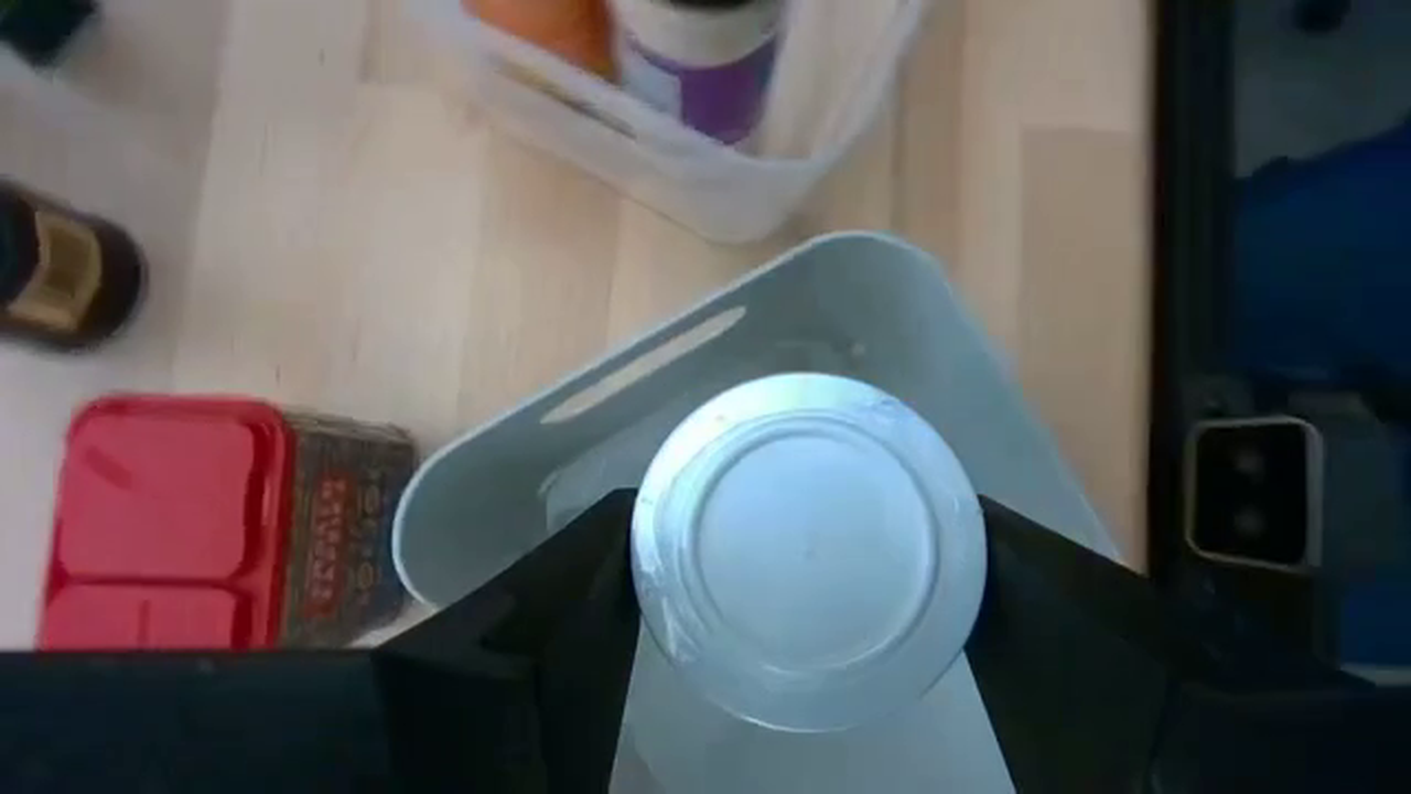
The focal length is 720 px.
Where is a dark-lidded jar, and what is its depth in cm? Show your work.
Location: (71, 256)
Edges: (72, 210), (72, 349)
Apparent span = 349 - 210 = 139 px
Physical span ≈ 4.2 cm
Depth = focal length × physical span / apparent span = 720 × 4.2 / 139 = 21.8 cm
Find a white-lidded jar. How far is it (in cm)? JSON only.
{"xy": [697, 45], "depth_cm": 16.0}
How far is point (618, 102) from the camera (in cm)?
16.9
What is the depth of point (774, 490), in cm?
8.9
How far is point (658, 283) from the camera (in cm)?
24.5
